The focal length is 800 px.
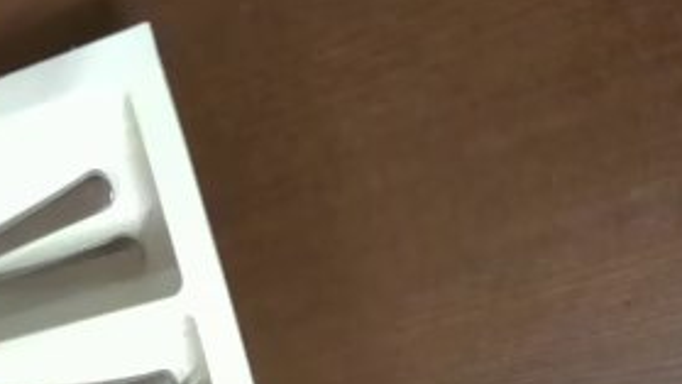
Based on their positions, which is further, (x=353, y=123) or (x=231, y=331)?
(x=353, y=123)

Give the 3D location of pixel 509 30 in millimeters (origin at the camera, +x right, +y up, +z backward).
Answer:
(73, 71, -367)

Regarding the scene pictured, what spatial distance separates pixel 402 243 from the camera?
372 mm

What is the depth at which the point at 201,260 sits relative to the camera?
0.33 m

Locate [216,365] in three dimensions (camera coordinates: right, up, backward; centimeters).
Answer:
(-5.3, -7.3, -32.7)

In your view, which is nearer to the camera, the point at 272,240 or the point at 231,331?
the point at 231,331

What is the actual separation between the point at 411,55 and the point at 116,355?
0.668 feet

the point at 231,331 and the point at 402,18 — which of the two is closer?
the point at 231,331

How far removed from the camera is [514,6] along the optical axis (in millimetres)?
367

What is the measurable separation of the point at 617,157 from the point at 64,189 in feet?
0.85

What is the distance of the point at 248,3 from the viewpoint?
0.38 meters

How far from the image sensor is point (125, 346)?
38.2 centimetres

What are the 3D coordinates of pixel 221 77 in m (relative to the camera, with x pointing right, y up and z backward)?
(-0.059, 0.055, -0.384)

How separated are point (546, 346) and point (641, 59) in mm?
130

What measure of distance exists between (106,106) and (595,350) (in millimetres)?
244

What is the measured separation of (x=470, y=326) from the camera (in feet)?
1.21

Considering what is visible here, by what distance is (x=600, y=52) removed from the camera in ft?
1.19

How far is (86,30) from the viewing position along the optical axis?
393 millimetres

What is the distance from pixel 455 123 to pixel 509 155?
0.03m

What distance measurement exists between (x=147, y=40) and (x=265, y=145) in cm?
7.9

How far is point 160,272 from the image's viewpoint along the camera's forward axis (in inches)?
14.60
